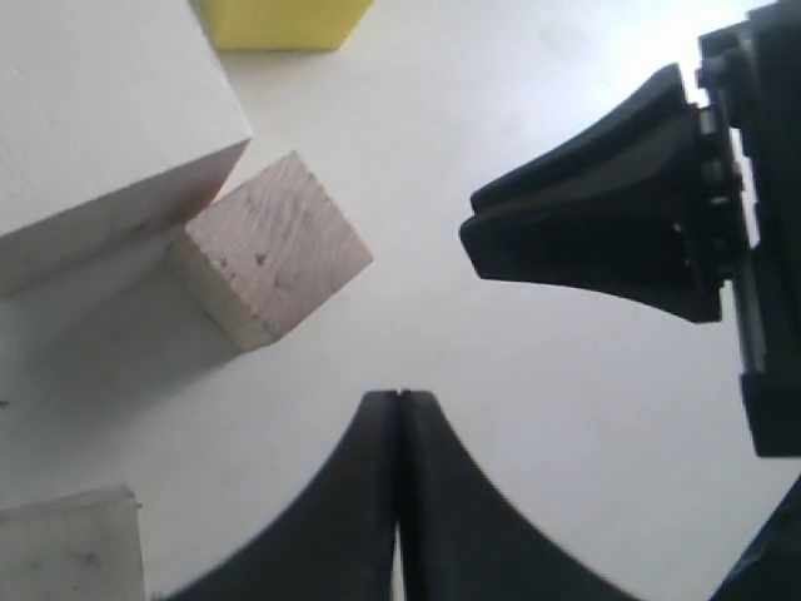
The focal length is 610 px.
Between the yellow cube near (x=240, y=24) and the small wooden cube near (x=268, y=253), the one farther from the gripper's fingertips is the yellow cube.
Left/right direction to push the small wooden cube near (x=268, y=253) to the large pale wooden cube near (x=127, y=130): left.
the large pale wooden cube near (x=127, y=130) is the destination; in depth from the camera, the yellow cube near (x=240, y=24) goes closer
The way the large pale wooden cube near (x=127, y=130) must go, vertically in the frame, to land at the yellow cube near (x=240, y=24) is up.
